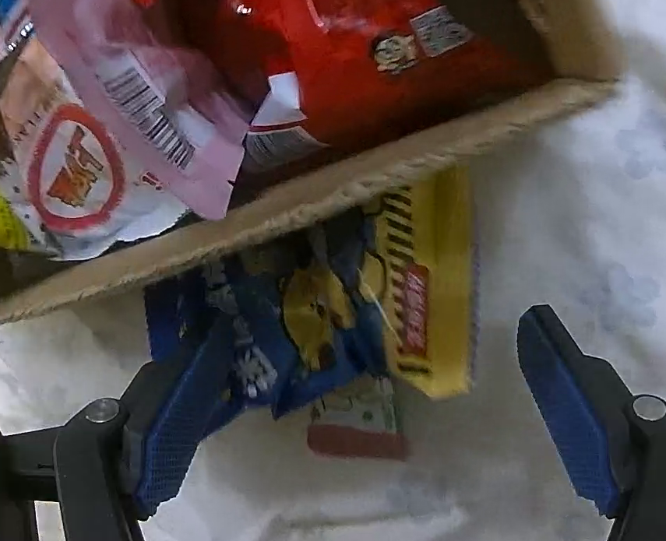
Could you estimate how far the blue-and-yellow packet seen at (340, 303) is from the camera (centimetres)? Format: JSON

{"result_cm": 11.2}

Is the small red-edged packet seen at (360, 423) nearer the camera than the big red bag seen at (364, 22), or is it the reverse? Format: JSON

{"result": "big red bag"}

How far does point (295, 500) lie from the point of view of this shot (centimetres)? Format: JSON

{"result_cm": 17.5}

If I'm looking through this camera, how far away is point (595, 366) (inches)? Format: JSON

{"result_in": 3.3}

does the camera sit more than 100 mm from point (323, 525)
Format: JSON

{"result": true}

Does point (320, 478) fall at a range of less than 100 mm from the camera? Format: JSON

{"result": false}

